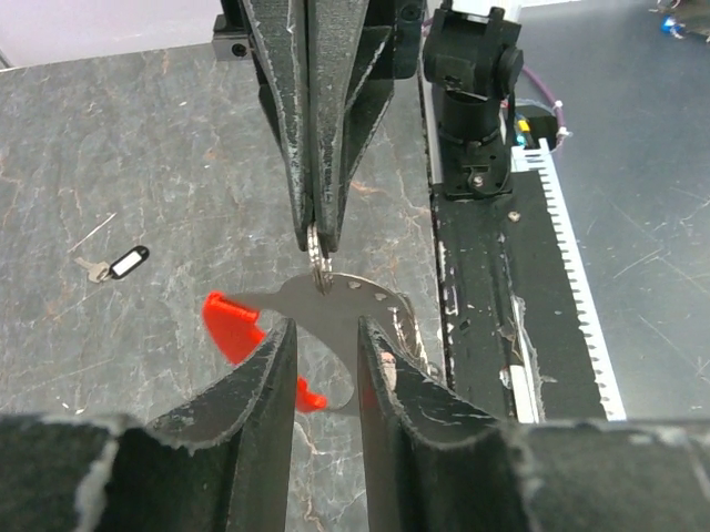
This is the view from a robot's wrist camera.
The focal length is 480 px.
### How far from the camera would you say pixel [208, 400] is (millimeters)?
84 millimeters.

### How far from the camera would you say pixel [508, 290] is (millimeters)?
444 millimeters.

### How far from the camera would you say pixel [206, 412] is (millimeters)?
78 millimeters.

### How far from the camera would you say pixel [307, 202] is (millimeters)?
134 millimeters.

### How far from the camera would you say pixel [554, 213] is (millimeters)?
486 millimeters.

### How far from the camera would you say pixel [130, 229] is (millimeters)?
539 millimeters.

